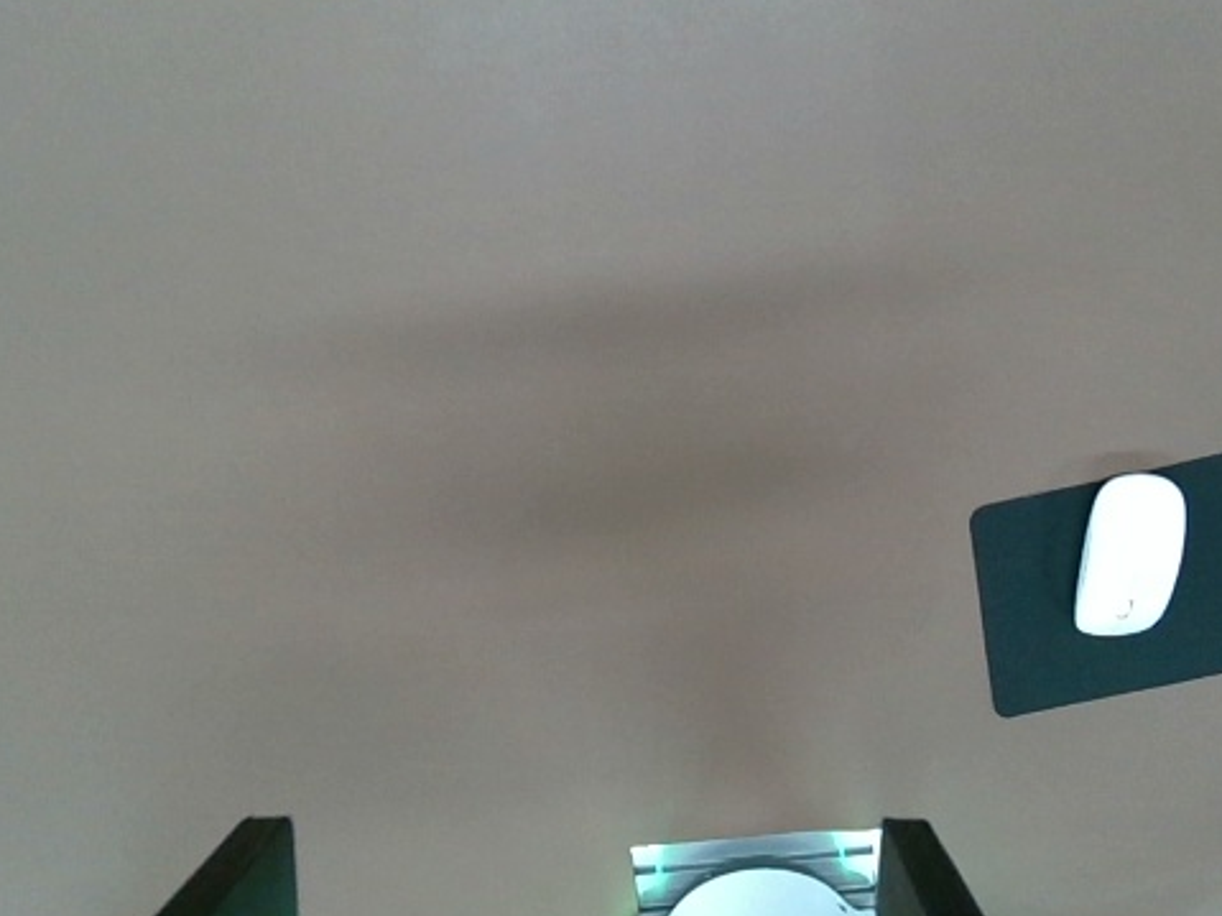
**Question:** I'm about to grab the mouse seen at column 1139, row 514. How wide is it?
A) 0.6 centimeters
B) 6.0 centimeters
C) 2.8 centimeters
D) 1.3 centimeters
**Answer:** B) 6.0 centimeters

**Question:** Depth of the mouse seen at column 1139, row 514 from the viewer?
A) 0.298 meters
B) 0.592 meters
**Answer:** B) 0.592 meters

